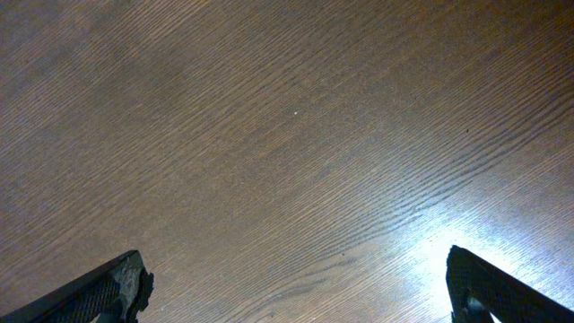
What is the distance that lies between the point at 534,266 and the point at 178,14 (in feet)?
1.354

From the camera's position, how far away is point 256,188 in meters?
0.274

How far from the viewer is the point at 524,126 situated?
269mm

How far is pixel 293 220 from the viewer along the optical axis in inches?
10.88

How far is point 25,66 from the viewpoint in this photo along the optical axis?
0.865ft

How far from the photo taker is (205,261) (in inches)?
11.01

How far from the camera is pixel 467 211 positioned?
0.276 m

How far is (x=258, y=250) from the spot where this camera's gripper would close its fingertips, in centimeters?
19.3

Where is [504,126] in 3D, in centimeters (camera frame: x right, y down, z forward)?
(20.6, -3.2, 26.9)

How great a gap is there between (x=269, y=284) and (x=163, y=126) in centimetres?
18.1

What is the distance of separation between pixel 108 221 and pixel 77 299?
24.2 cm

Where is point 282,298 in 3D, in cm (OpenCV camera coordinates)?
(-0.1, 13.5, 28.3)

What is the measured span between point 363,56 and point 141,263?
24.4 centimetres

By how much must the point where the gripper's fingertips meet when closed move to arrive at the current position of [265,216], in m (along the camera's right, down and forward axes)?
(-0.017, 0.018, 0.181)

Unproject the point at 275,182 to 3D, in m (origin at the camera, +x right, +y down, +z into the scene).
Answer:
(-0.008, 0.021, 0.273)

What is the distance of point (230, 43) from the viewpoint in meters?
0.262

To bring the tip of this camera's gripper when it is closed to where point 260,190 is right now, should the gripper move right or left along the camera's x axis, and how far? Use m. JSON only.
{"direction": "left", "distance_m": 0.022}

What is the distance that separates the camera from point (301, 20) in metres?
0.261

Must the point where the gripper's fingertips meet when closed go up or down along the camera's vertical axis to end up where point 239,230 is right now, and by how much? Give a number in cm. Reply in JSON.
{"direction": "down", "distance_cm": 3.2}

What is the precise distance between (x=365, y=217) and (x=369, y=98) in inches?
4.40

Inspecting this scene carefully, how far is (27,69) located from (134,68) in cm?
9.8

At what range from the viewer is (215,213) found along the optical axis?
10.85 inches
